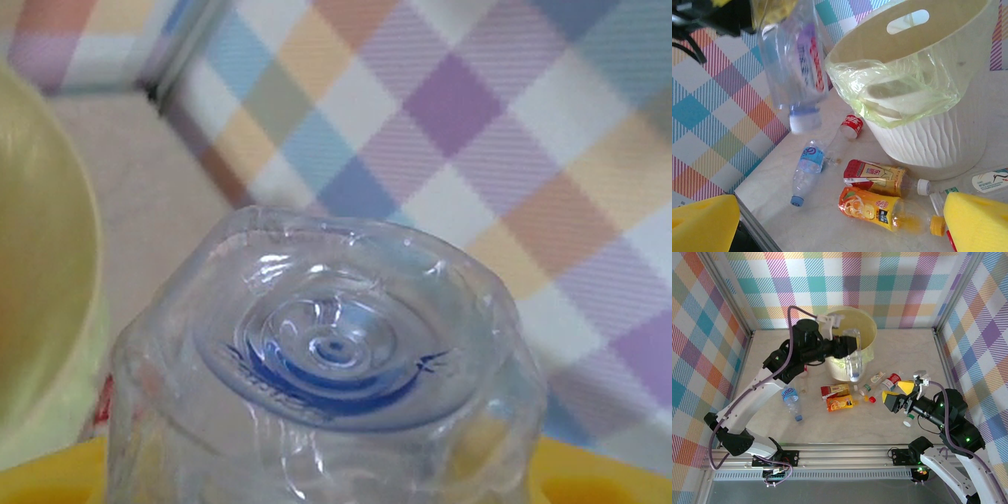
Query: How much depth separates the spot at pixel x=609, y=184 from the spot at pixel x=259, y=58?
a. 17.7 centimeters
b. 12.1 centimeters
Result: a.
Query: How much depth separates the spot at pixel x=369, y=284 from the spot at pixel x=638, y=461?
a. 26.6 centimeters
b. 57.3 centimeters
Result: b.
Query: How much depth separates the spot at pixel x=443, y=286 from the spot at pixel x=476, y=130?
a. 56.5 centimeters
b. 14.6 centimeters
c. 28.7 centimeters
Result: a.
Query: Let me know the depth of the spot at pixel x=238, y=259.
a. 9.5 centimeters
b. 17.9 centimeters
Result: a.
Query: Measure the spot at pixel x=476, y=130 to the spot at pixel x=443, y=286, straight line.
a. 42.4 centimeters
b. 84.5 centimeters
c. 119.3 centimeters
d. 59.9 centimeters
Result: d.
